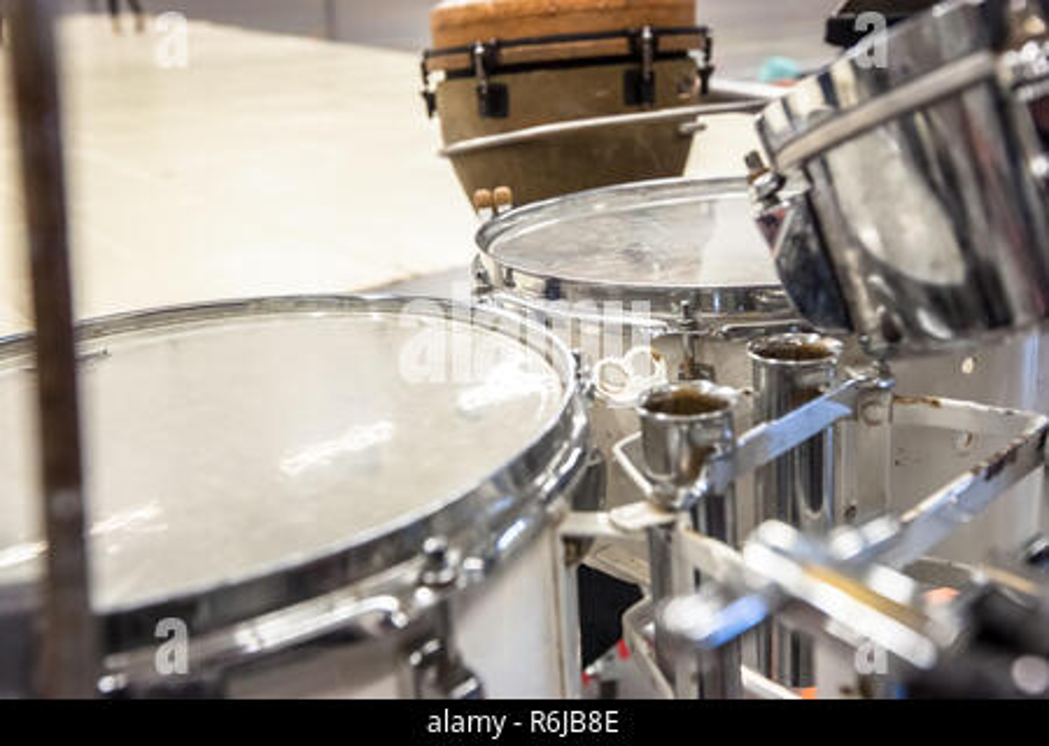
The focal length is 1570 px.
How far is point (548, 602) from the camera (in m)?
0.83
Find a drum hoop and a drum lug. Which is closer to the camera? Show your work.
Drum hoop: at (623, 290), depth ≈ 107.7 cm
Drum lug: at (439, 642), depth ≈ 77.4 cm
Depths: 77.4 < 107.7
Closer: drum lug
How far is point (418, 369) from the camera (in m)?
0.99
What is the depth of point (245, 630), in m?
0.74
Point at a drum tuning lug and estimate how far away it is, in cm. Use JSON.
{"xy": [644, 75], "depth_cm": 184.1}
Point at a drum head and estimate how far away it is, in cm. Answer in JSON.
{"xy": [637, 245], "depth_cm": 128.1}
